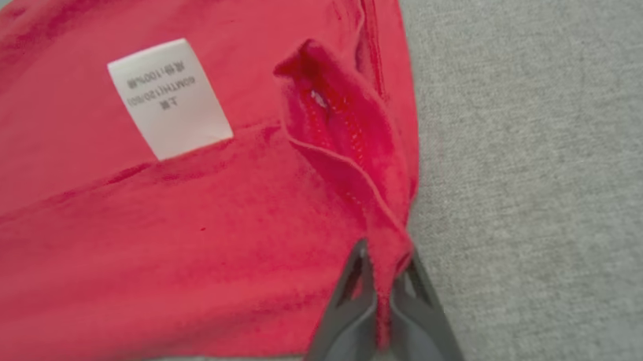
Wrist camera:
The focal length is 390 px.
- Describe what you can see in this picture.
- A red garment or cloth with a white printed label lies on a grey surface, and your gripper's dark fingers are at a fold of its fabric.
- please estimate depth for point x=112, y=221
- 13.8 centimeters
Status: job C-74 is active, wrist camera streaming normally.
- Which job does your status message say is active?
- Job C-74
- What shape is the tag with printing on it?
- The tag is roughly rectangular.
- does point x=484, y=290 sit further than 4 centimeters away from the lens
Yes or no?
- yes
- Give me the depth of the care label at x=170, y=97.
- 13.0 centimeters
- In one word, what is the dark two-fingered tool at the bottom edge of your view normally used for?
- Gripping
